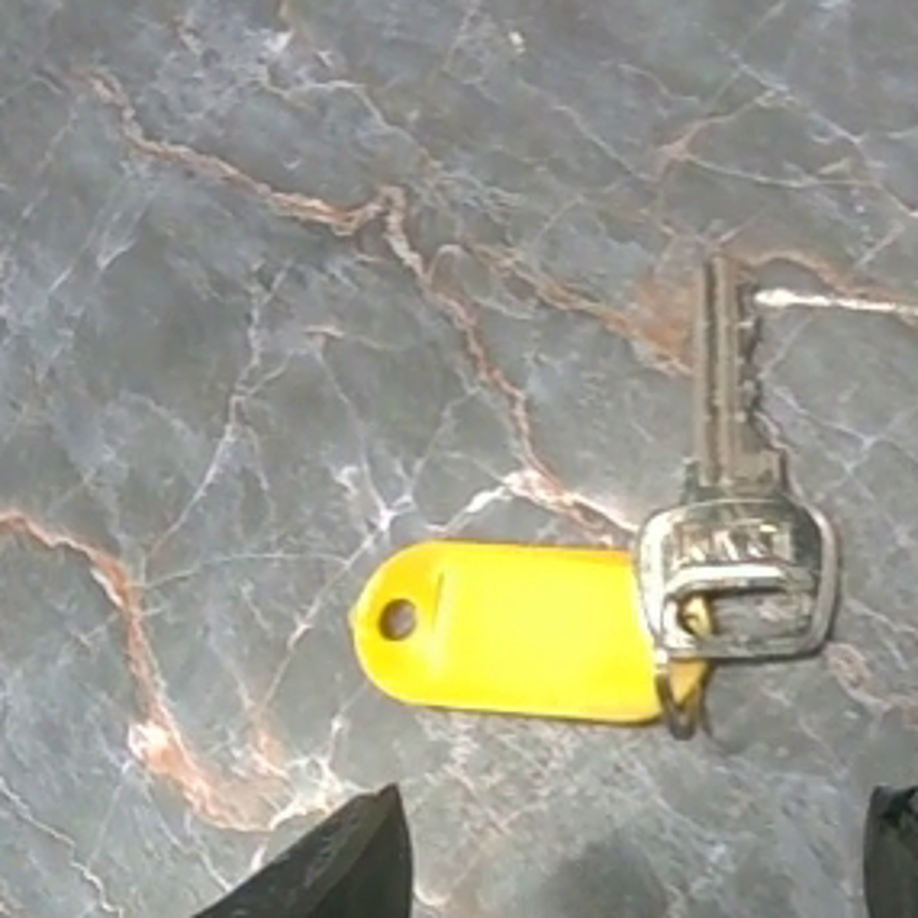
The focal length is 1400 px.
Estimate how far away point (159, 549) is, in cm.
20.1
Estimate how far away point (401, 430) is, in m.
0.192
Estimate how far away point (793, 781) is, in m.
0.170
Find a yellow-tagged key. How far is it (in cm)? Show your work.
Position in the image: (500, 629)
Edge pixels: (504, 710), (513, 546)
Apparent span = sqrt((513 - 504)^2 + (710 - 546)^2) = 164 px
Physical span ≈ 2.1 cm
Distance from the camera = focal length * physical span / apparent span = 1400 * 2.1 / 164 = 17.9 cm
